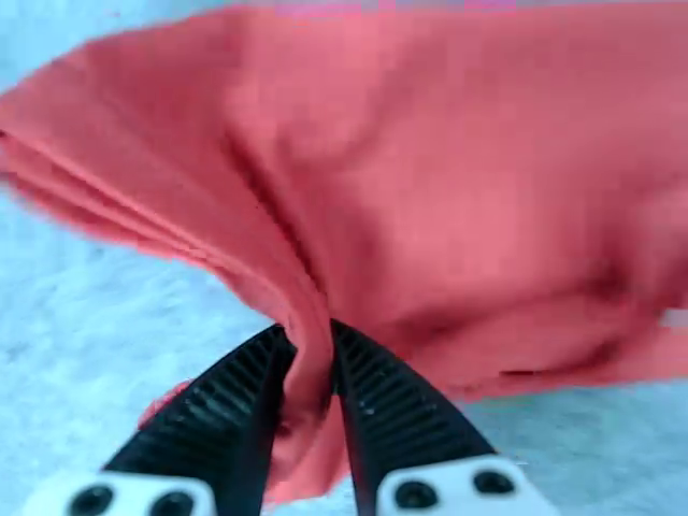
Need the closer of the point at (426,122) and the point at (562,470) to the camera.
point at (426,122)

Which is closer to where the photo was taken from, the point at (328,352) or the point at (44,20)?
point at (328,352)

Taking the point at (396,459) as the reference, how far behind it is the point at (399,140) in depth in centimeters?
6.5

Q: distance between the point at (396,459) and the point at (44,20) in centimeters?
15.7

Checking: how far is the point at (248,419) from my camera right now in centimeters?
9.1

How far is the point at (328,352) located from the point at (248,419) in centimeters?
3.3

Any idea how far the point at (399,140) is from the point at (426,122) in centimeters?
0.9

